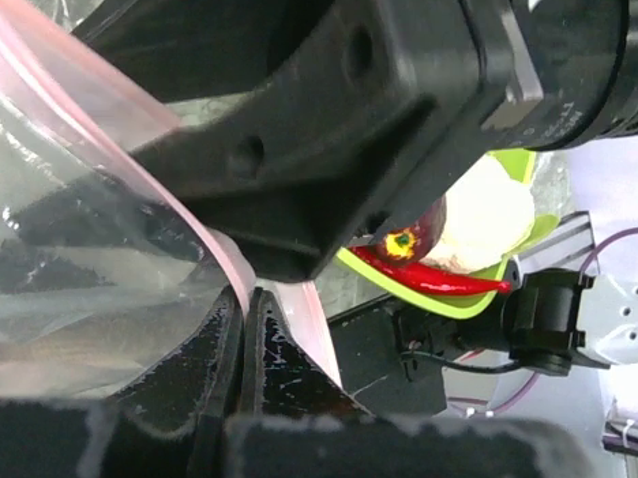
**Which of these two is further from the camera: point (434, 308), point (453, 42)?**
point (434, 308)

**Where along the depth axis is point (303, 380), counting from the camera? [cm] Digits only.**
8.7

**Give the depth of point (500, 14) relative to the camera. [cm] Digits only.**
8.9

**Distance, point (500, 14) to point (303, 380)? [cm] Digits only.**
6.2

**Could you estimate how far point (7, 420) is from the camera? [cm] Digits only.**
3.3

**In three-dimensional space, how far apart are point (415, 90) and point (355, 104)? [cm] Digits only.**
1.1

